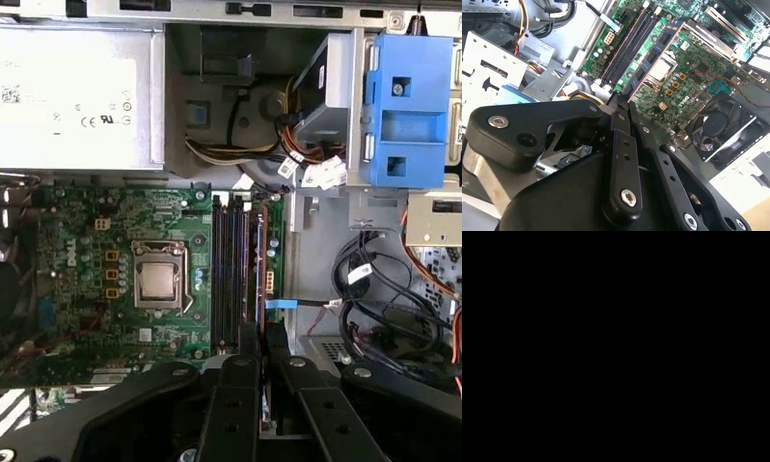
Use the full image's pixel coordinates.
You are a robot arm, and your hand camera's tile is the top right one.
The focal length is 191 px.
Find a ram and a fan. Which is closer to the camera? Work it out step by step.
Ram: at (654, 55), depth ≈ 16.0 cm
Fan: at (717, 127), depth ≈ 28.9 cm
Depths: 16.0 < 28.9
Closer to the camera: ram
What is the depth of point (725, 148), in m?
0.264
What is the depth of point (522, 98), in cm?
21.2
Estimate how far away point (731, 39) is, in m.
0.324
